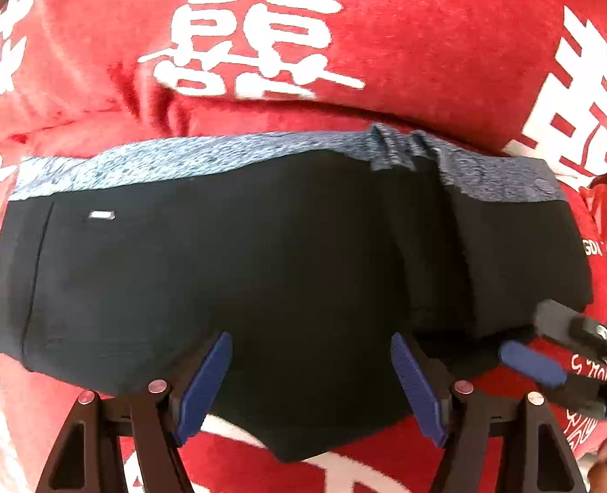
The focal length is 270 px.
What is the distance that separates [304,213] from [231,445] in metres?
0.157

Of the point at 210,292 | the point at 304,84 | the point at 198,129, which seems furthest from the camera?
the point at 198,129

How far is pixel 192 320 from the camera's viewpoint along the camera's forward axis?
0.454 feet

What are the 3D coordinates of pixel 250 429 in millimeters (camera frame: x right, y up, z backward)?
(-30, -100, -120)

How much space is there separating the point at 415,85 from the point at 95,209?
0.269 meters

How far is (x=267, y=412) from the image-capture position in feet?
0.405

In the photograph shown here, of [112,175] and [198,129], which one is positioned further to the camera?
[198,129]

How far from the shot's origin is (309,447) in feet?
0.371

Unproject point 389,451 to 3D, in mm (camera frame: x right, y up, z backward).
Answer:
(55, -132, -128)

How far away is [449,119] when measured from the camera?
19.9 cm

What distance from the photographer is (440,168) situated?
0.171 metres

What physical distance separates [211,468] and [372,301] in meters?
0.157

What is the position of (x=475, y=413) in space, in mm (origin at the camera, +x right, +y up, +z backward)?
(50, -48, -54)

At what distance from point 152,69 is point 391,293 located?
0.252m

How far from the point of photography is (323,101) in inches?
7.76

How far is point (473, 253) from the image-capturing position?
0.486 ft

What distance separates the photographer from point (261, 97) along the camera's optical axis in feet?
0.635

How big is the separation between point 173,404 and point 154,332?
0.085m

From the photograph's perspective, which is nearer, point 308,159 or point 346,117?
point 308,159

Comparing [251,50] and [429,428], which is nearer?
[429,428]

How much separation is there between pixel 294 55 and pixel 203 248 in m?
0.155

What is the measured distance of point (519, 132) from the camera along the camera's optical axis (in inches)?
7.85

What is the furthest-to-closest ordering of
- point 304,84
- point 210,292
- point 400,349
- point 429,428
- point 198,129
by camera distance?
point 198,129 → point 304,84 → point 210,292 → point 400,349 → point 429,428
